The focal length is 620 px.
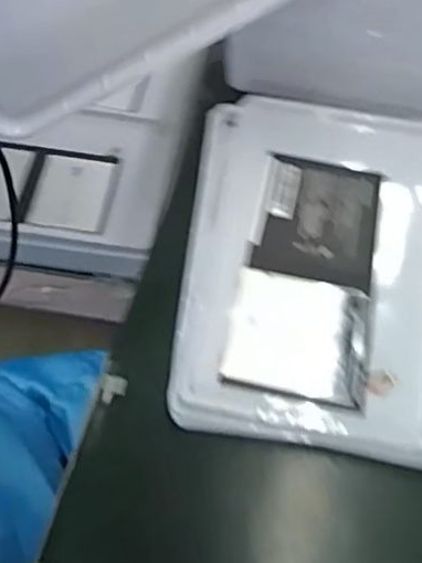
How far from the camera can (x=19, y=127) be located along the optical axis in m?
0.30

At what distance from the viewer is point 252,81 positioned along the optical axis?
52.4 centimetres

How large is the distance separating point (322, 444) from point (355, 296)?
95mm

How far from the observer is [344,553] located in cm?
42.4

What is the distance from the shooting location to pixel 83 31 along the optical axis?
255 mm

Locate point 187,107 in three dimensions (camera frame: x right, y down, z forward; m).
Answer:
(-0.027, -0.195, 0.673)

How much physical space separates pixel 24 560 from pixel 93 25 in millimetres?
320

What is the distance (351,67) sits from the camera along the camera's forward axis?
1.593 feet

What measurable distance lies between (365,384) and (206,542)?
0.14 meters

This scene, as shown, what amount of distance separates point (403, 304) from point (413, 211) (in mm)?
70

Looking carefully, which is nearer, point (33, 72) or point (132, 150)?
point (33, 72)

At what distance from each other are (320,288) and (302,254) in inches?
1.07

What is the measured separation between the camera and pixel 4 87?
0.899 feet

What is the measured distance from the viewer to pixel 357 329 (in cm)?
42.5

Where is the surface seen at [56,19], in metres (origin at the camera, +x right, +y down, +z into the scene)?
(-0.065, -0.110, 0.249)

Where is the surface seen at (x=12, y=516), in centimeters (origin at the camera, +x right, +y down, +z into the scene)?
(-11.4, 13.2, 41.2)

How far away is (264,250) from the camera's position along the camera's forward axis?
0.44 metres

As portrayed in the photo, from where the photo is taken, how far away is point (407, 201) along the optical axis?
44.9 centimetres

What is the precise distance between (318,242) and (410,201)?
7.7 centimetres

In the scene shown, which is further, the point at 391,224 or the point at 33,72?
the point at 391,224

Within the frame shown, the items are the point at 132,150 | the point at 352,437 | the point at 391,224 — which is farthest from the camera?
the point at 132,150

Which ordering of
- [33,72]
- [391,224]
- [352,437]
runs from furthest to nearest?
[391,224] → [352,437] → [33,72]
